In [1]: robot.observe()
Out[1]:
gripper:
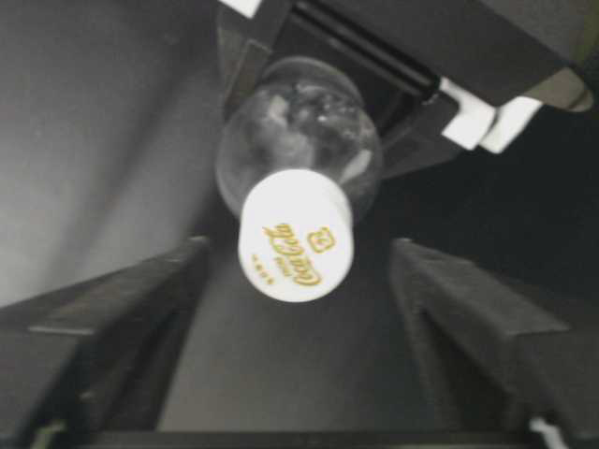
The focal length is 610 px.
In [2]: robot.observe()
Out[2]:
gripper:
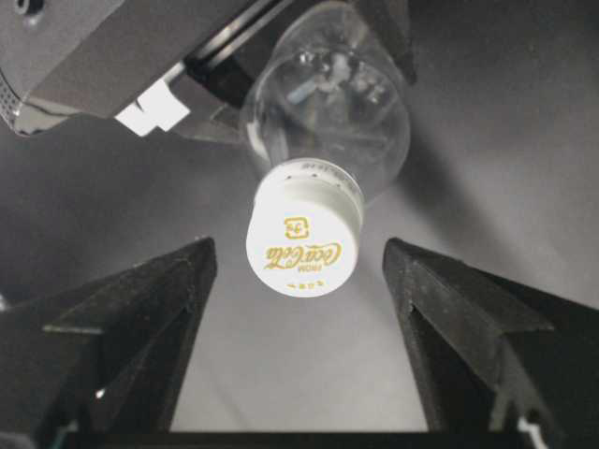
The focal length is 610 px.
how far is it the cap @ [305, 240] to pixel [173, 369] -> 5.4 centimeters
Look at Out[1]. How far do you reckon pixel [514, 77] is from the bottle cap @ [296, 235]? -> 7.0 centimeters
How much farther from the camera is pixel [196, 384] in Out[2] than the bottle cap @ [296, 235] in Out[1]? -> 31.7 centimeters
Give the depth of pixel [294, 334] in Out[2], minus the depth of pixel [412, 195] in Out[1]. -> 7.5 centimeters
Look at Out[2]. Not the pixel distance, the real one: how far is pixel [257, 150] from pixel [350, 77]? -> 4.3 centimeters
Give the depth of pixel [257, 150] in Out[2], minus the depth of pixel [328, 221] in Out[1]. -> 6.4 centimeters
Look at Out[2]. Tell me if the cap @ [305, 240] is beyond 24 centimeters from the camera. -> no
